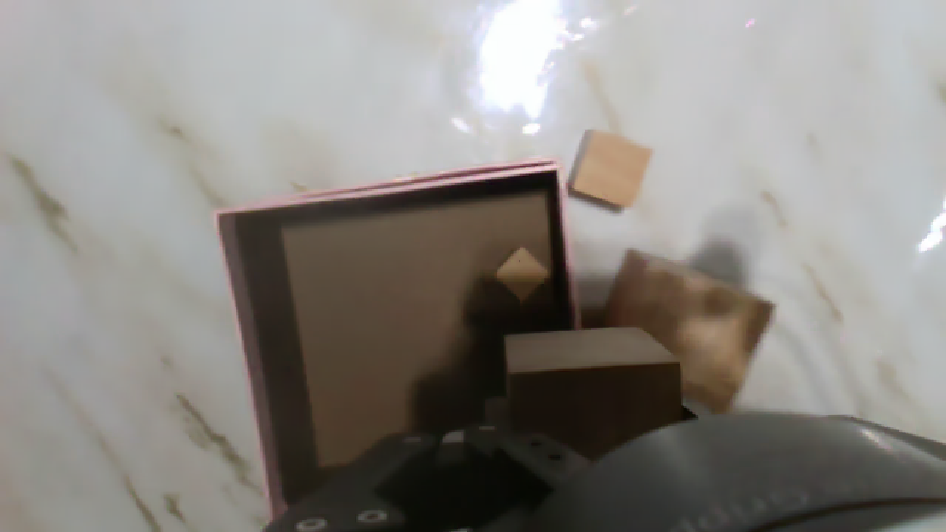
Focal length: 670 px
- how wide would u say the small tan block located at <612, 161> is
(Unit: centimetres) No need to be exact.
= 3
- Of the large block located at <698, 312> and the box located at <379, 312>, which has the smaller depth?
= large block
